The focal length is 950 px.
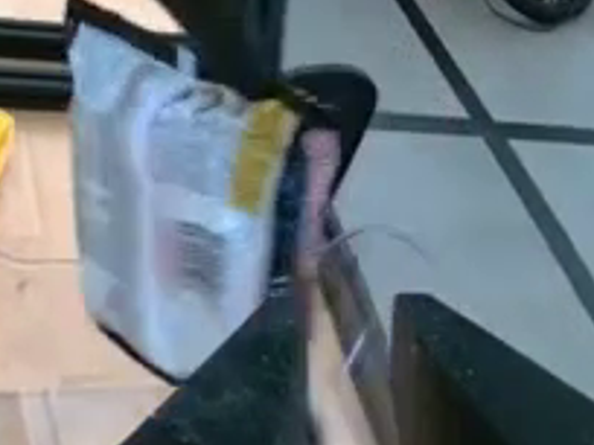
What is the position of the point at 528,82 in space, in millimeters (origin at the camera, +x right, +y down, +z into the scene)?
(641, -392, 2636)

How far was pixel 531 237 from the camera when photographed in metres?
2.146

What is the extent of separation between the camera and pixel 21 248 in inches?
20.25

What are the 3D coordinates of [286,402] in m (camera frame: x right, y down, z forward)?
(-0.001, 0.015, 0.078)

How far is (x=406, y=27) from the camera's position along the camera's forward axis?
104.21 inches

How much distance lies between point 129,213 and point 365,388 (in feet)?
0.778

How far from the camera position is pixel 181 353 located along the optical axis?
1.114 feet

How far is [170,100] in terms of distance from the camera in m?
0.301

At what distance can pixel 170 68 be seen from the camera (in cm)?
30.7

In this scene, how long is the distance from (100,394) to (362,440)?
0.138 metres

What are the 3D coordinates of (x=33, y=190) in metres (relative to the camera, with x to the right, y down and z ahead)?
(-0.156, -0.019, 0.548)

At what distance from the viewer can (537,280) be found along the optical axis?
80.46 inches

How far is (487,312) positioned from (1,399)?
157.6cm

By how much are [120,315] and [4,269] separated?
178 mm

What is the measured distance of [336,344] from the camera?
539 mm

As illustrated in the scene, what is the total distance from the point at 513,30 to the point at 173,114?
2682mm

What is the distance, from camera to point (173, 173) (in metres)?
0.305
